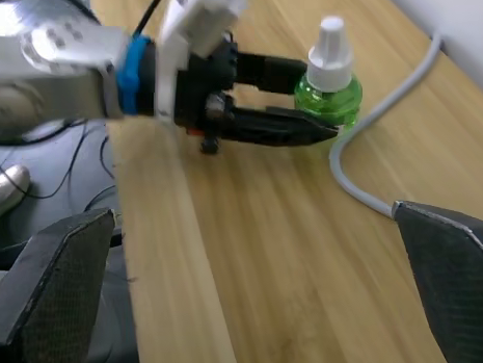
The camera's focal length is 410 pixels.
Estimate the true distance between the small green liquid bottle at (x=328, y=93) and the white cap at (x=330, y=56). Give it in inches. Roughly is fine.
about 1 inch
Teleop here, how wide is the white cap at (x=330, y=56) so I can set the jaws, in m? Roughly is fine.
about 0.03 metres
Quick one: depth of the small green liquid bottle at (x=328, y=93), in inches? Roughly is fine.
about 11 inches
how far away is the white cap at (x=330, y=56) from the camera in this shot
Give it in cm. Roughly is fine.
about 26 centimetres
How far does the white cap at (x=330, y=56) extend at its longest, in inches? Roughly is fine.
about 2 inches
